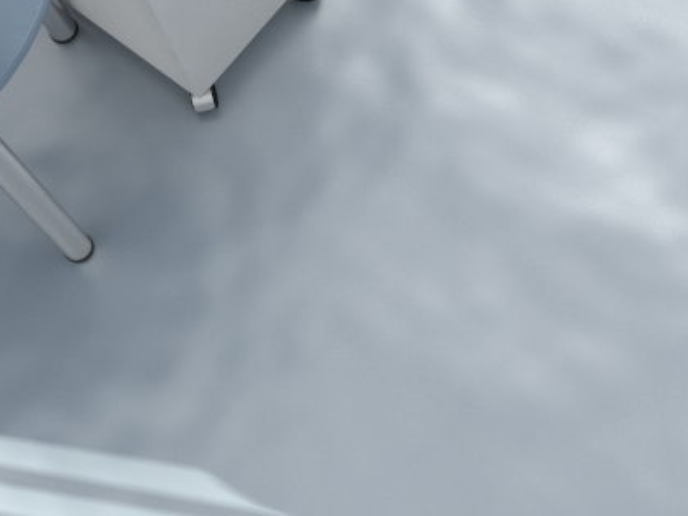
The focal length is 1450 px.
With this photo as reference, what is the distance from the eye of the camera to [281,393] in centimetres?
276

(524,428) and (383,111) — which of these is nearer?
(524,428)

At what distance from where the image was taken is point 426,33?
2964 mm

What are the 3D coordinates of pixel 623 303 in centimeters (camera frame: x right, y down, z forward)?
(53, 9, 273)

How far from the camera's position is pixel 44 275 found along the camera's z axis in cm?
290

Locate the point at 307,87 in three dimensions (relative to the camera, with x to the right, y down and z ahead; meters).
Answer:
(-0.07, -0.35, 2.96)

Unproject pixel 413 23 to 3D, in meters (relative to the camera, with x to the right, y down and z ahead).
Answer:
(0.14, -0.48, 2.97)

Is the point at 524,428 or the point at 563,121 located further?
the point at 563,121

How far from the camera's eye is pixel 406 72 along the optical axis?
2.94 meters

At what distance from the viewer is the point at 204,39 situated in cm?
277

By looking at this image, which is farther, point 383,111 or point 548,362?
point 383,111

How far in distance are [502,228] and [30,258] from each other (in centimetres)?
94

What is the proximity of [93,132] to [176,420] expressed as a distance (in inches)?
24.9

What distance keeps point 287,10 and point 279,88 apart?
18cm

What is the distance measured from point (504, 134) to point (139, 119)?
0.74 metres

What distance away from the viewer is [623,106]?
9.38 ft

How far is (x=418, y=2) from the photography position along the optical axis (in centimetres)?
299

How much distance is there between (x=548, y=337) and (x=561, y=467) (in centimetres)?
25

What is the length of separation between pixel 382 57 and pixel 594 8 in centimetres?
44

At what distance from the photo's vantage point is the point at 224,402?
2.77m

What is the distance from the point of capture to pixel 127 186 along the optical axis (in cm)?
293
